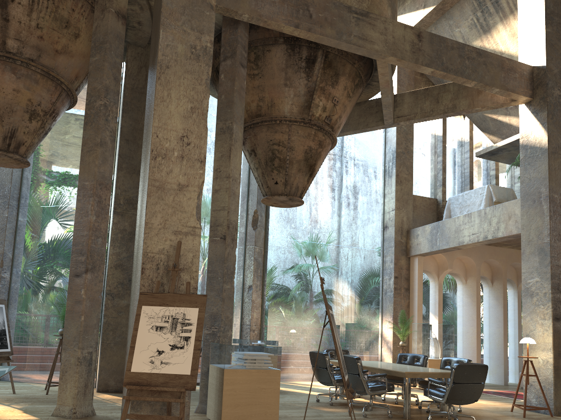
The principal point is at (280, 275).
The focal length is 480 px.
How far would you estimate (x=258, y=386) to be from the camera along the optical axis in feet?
19.5

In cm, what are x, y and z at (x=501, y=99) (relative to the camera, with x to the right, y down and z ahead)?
(421, -335, 917)

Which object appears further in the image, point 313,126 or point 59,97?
point 313,126

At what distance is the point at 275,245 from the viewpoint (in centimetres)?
5187

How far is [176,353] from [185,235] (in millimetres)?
1400

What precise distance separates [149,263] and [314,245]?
1812 inches

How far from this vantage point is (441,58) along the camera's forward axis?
8.18 meters

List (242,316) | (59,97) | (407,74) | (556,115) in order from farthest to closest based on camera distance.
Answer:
1. (407,74)
2. (242,316)
3. (556,115)
4. (59,97)

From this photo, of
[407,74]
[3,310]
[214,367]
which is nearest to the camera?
[214,367]

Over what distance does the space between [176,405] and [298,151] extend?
5.21 metres

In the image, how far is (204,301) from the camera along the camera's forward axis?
481cm

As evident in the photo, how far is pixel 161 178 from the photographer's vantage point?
5331mm

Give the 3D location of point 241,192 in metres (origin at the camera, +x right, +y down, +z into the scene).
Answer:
(-3.33, -7.10, 41.48)

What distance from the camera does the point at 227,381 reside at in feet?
19.0

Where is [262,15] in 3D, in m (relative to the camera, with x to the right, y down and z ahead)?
(-0.27, -3.77, 6.97)

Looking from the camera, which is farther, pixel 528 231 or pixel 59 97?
pixel 528 231

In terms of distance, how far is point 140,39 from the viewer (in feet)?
28.6

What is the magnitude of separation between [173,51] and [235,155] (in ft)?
6.53

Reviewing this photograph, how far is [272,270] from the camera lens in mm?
49491

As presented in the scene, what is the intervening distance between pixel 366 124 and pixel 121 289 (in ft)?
20.3

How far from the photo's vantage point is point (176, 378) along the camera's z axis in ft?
14.9

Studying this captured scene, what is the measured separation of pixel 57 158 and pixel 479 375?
47120 mm

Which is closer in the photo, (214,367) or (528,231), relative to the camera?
(214,367)
